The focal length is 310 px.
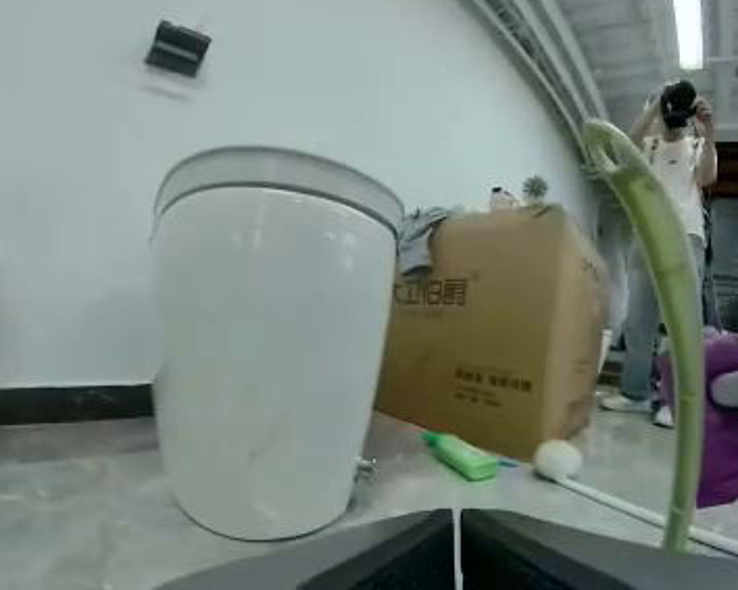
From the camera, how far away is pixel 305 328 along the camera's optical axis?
0.340 m

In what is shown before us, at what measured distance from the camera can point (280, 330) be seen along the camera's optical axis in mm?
329

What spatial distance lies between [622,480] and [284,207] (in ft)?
2.711

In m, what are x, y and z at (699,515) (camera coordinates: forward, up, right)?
(0.267, -0.384, 0.581)

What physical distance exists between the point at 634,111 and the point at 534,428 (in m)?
3.607

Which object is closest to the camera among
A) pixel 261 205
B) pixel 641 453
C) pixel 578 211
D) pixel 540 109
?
pixel 261 205

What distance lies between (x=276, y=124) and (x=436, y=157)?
32.19 inches

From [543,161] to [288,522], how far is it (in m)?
2.930

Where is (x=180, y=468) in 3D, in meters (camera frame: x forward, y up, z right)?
(0.346, -0.200, -0.248)

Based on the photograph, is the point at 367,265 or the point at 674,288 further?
the point at 367,265

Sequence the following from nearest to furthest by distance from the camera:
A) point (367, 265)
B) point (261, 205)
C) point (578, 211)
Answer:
point (261, 205) < point (367, 265) < point (578, 211)

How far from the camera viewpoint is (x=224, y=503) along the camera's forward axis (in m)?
0.334

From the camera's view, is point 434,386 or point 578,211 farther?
point 578,211

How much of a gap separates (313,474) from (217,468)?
0.375 ft

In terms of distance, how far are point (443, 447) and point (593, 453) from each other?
46.4 centimetres

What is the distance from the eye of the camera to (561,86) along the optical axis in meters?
2.181

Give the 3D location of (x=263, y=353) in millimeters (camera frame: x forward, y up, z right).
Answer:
(324, -57, -109)

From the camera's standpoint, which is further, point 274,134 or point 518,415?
point 274,134

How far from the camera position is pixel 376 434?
0.835 meters

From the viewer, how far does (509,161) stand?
6.611 feet

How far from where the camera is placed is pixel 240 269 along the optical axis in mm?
323

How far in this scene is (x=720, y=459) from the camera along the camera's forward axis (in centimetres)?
11.2

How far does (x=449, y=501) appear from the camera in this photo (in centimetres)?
46.1
